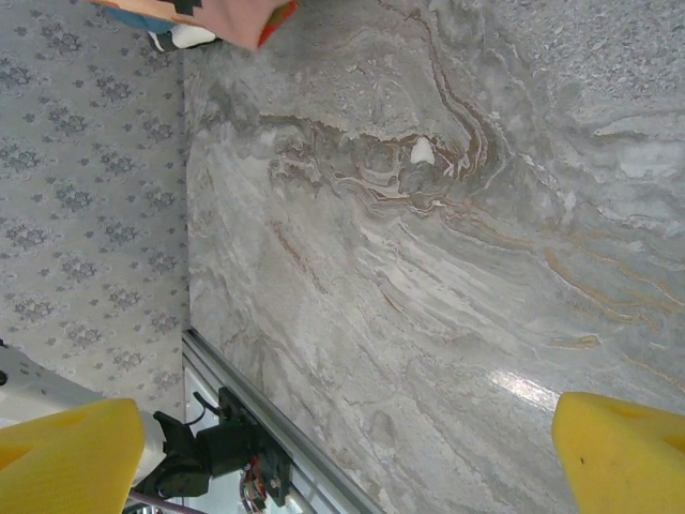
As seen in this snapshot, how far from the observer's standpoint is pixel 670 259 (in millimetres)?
175

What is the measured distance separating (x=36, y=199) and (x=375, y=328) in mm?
583

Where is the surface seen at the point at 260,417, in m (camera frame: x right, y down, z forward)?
(-0.107, 0.205, 0.535)

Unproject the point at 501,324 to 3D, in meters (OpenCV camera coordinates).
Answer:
(0.092, 0.039, 0.243)

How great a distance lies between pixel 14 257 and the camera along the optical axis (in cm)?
61.9

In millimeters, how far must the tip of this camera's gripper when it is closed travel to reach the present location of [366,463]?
304

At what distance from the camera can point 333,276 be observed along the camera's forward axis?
1.234 feet

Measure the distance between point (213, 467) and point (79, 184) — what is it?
47.4 centimetres

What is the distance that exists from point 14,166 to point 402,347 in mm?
628

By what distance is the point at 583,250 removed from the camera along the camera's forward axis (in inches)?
8.00

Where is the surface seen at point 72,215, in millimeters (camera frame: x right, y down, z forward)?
(-429, -66, 654)

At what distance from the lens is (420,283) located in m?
0.29

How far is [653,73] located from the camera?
175 mm

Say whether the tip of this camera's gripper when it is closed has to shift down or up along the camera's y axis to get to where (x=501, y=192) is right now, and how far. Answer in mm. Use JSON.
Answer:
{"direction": "up", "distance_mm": 72}

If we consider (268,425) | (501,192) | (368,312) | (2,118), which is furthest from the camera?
(2,118)

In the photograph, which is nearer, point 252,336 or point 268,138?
point 268,138

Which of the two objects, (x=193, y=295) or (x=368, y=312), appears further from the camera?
(x=193, y=295)

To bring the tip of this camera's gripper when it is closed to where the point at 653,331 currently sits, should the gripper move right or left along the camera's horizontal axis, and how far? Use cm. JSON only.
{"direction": "right", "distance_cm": 13.5}

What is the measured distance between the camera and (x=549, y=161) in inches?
8.38

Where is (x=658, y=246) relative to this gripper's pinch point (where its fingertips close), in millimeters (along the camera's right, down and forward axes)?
(135, -40, 85)

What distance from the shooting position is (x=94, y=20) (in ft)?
2.05

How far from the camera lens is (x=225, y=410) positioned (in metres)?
0.61

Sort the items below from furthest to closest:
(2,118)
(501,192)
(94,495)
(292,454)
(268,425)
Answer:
(2,118)
(268,425)
(292,454)
(501,192)
(94,495)

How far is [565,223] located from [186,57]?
2.070 ft

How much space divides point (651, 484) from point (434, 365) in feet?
0.74

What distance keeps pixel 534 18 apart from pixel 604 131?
71 millimetres

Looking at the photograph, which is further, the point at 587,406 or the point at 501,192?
the point at 501,192
